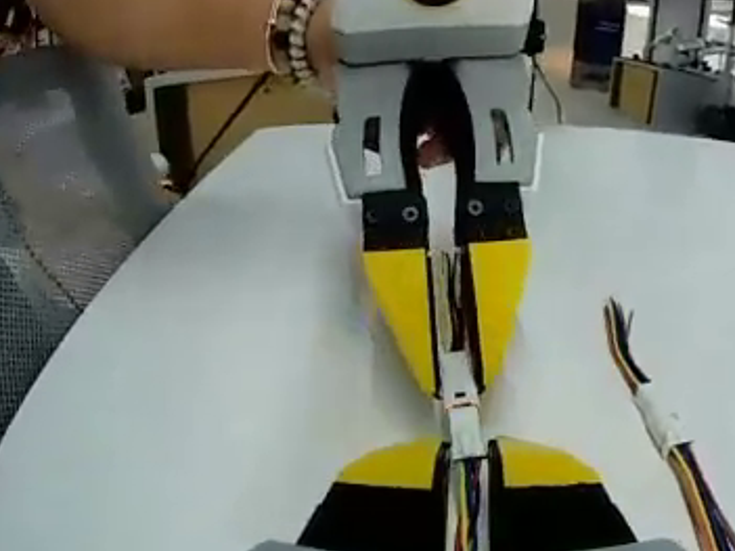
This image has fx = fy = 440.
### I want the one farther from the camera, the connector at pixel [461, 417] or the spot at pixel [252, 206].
the spot at pixel [252, 206]

